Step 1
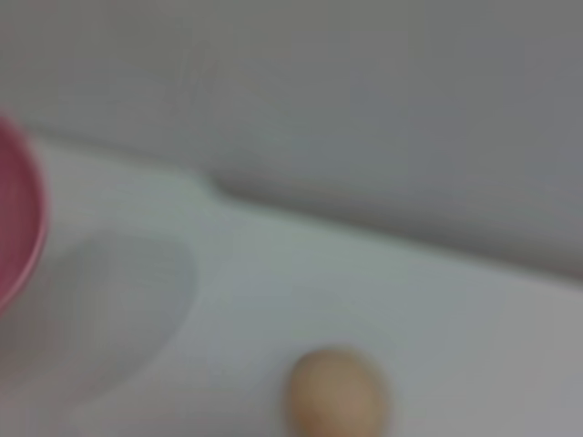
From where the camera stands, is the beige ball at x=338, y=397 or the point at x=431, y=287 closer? The beige ball at x=338, y=397
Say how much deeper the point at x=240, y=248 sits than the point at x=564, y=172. About 7.4 cm
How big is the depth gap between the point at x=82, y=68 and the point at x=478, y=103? About 13.9 cm
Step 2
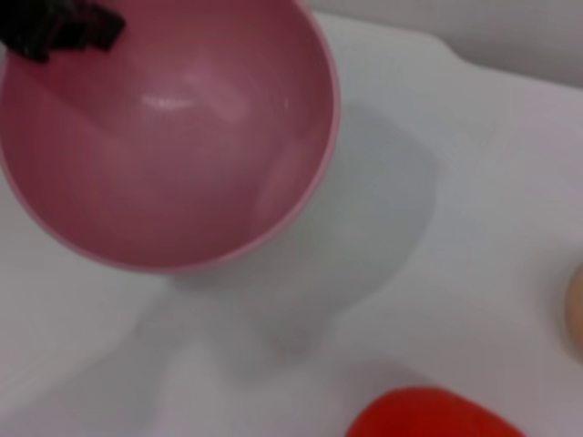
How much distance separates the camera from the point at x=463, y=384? About 24.8 cm
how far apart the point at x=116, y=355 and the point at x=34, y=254 About 11.4 cm
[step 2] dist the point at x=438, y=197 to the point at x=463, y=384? About 11.4 cm
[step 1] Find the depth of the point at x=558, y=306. About 35.5 cm
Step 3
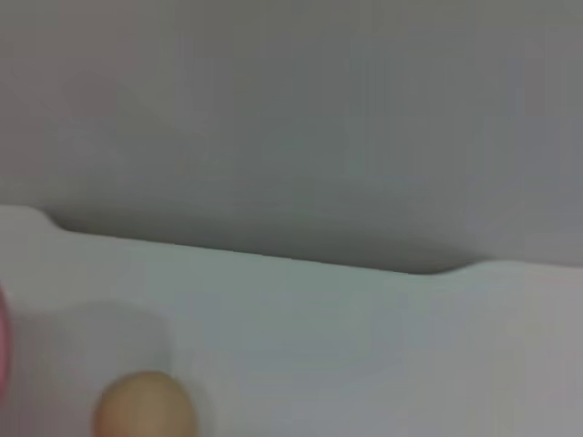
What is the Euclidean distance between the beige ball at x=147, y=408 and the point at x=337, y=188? About 18.3 cm
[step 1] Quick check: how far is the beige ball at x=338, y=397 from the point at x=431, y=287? About 12.8 cm
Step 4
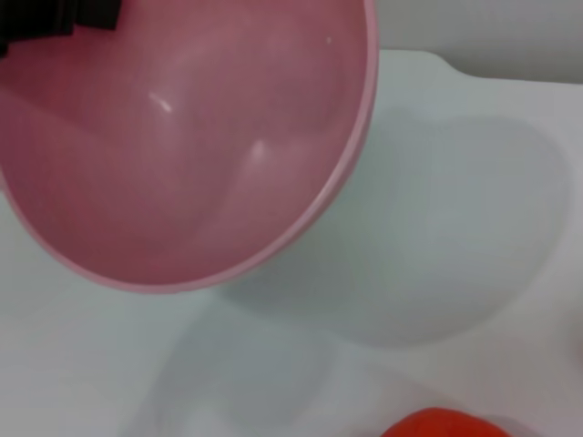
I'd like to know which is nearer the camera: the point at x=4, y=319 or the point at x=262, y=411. The point at x=262, y=411
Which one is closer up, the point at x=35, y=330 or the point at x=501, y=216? The point at x=501, y=216
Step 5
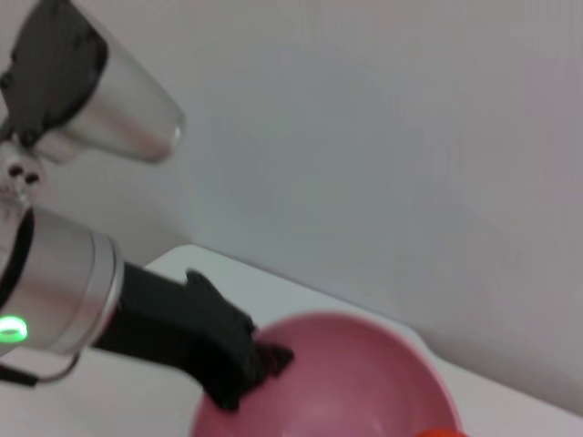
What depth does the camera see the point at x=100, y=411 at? About 52.5 cm
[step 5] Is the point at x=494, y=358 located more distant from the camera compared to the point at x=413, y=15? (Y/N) Y
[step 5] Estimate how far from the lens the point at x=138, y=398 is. About 53.2 cm
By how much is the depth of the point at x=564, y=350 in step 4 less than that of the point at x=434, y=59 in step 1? 9.5 cm
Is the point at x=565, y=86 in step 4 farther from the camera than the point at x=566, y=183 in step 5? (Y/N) N
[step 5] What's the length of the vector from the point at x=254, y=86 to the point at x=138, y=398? About 31.7 cm
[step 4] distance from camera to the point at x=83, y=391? About 32.6 cm
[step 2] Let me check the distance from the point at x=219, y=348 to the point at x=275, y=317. About 3.3 cm
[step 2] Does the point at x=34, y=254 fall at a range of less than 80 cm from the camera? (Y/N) Y
